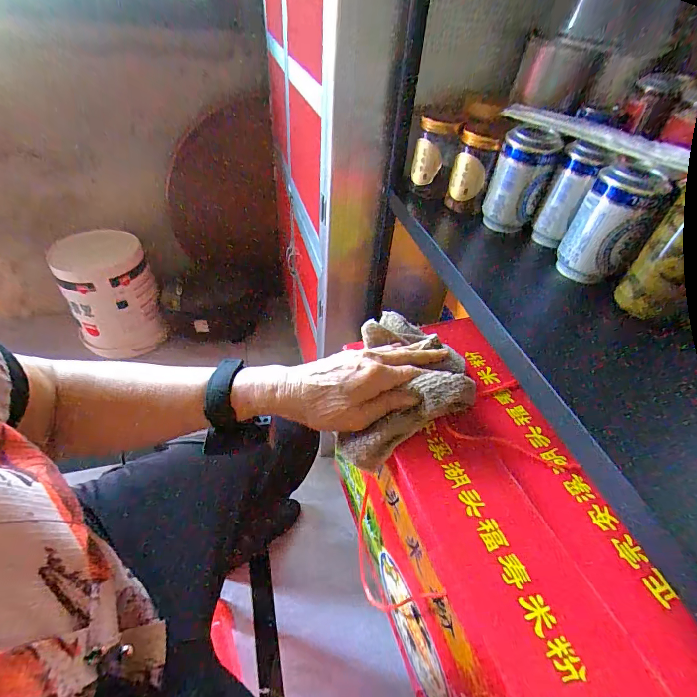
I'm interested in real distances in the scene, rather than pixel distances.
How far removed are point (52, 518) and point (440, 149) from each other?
57.5cm

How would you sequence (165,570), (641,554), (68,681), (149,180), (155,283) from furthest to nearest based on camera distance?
(155,283) → (149,180) → (165,570) → (641,554) → (68,681)

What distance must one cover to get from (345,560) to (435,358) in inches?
30.39

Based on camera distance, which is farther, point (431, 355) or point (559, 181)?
point (559, 181)

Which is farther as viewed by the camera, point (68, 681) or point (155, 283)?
point (155, 283)

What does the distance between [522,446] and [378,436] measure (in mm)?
141

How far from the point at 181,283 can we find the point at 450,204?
0.99m

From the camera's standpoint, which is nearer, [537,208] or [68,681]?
[68,681]

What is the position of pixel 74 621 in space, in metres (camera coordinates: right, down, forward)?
(-0.165, 0.164, 0.225)

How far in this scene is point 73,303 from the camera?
3.883ft

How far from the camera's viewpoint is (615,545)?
29.9cm

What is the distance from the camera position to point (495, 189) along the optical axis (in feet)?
1.55

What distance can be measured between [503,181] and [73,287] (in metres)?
1.24

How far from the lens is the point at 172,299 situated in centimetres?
128.0

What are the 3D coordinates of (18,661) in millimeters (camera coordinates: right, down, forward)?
(-162, 154, 184)

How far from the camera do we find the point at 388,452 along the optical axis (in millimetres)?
343

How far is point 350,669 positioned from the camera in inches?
30.48

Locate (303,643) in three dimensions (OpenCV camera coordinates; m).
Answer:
(-0.099, 0.643, 0.818)

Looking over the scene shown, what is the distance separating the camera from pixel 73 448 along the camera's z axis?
0.33m

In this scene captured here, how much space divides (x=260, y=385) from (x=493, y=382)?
0.824 ft

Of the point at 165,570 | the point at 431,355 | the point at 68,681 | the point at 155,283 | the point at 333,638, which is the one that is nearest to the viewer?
the point at 68,681

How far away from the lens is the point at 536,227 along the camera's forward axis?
0.48 metres

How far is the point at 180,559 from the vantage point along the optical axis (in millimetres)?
514
